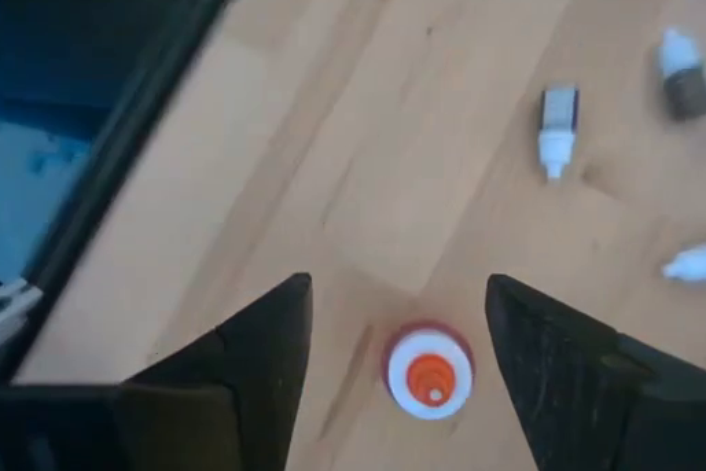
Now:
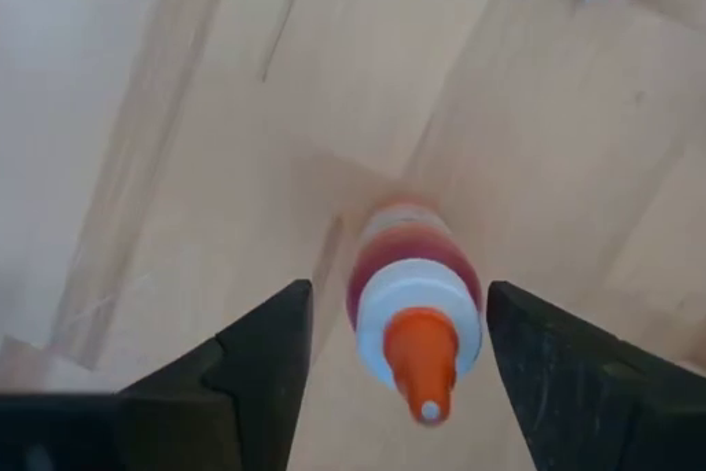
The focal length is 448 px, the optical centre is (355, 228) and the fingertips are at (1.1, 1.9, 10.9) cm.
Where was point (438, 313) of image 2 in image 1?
[442, 358]
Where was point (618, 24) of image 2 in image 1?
[575, 198]
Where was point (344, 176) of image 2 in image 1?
[376, 293]
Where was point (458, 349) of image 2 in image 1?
[455, 379]
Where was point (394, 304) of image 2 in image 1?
[413, 352]
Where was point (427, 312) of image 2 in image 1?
[435, 356]
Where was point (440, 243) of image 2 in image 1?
[445, 326]
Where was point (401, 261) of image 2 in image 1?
[417, 331]
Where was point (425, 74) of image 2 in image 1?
[438, 225]
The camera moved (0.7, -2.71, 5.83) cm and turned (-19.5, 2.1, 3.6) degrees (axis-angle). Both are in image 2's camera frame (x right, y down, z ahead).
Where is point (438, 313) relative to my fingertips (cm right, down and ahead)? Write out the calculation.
Same point in image 1: (442, 358)
Lens distortion: small
With the camera's turn undone = (442, 358) rotated by (19.5, -2.1, -3.6) degrees = (425, 197)
Disparity in y = 197 - 313 = -116 px
Pixels from centre = 197 - 228 = -31 px
Depth = (focal length * move down - pixels from centre * move ahead) / disparity = (448 * (-2.71) - (-31) * 5.83) / (-116) = (-1214.08 - (-180.73)) / (-116) = -1033.35 / (-116) = 8.9 cm
Right of the camera = (x - centre x) * depth / focal length = (438 - 355) * 8.9 / 448 = 1.6 cm
Down from the camera = (y - centre y) * depth / focal length = (313 - 228) * 8.9 / 448 = 1.7 cm
Offset = (right, down, depth) - fingertips = (1.6, 1.7, 8.9) - (1.1, 1.9, 10.9) = (0.5, -0.2, -2.0) cm
If I closed now, would that point be between the fingertips? yes
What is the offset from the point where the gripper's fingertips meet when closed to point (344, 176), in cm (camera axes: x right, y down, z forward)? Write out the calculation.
Same point in image 1: (376, 293)
Lens distortion: small
With the camera's turn undone = (376, 293) rotated by (19.5, -2.1, -3.6) degrees = (359, 138)
Disparity in y = 138 - 176 = -38 px
Pixels from centre = 138 - 228 = -90 px
Depth = (focal length * move down - pixels from centre * move ahead) / disparity = (448 * (-2.71) - (-90) * 5.83) / (-38) = (-1214.08 - (-524.7)) / (-38) = -689.38 / (-38) = 18.1 cm
Right of the camera = (x - centre x) * depth / focal length = (344 - 355) * 18.1 / 448 = -0.4 cm
Down from the camera = (y - centre y) * depth / focal length = (176 - 228) * 18.1 / 448 = -2.1 cm
Offset = (right, down, depth) - fingertips = (-0.4, -2.1, 18.1) - (1.1, 1.9, 10.9) = (-1.5, -4.0, 7.2) cm
If I closed now, would that point be between the fingertips? no
